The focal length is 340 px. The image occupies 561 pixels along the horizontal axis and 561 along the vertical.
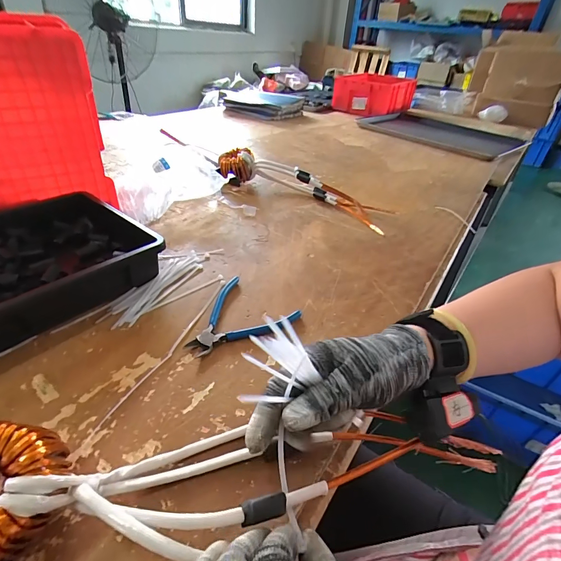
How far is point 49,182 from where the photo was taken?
1.795 feet

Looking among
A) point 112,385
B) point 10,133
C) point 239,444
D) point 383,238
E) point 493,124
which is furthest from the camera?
point 493,124

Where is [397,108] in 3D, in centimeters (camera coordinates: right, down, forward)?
(53.4, -78.4, 152.3)

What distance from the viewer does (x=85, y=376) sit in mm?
358

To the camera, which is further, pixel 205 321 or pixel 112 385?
pixel 205 321

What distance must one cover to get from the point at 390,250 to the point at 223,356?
1.207ft

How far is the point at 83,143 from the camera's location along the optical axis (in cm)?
54.6

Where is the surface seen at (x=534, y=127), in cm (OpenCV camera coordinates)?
(125.9, -75.9, 165.9)

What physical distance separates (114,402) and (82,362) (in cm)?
7.1

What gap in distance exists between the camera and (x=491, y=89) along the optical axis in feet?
5.551

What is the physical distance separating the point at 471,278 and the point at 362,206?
1566 millimetres

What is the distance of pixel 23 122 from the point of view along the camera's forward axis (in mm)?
487

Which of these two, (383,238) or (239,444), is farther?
(383,238)

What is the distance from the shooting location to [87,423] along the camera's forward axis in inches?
12.50

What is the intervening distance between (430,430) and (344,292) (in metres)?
0.259

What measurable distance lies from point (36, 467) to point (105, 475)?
0.052 meters

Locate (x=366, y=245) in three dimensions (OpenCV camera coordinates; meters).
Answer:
(0.161, -0.066, 0.623)

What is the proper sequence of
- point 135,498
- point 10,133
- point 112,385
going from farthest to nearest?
1. point 10,133
2. point 112,385
3. point 135,498

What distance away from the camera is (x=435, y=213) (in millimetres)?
738

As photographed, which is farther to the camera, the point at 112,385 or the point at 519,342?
the point at 112,385

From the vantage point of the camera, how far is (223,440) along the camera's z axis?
0.309 metres

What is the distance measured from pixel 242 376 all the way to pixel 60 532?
191 millimetres

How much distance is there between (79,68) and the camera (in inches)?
19.30
